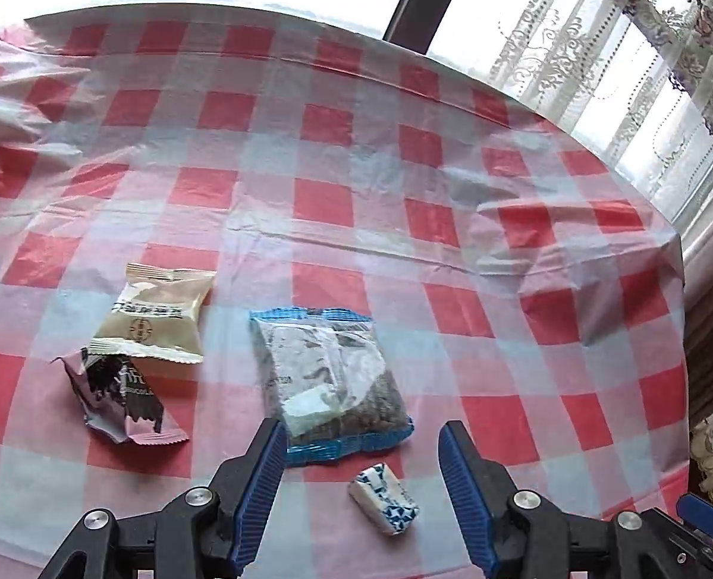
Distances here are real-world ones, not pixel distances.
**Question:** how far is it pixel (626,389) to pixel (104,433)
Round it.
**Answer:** 42 centimeters

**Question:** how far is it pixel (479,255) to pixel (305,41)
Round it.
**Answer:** 34 centimeters

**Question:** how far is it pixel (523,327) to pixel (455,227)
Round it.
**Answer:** 13 centimeters

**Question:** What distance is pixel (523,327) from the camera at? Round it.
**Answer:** 32 centimeters

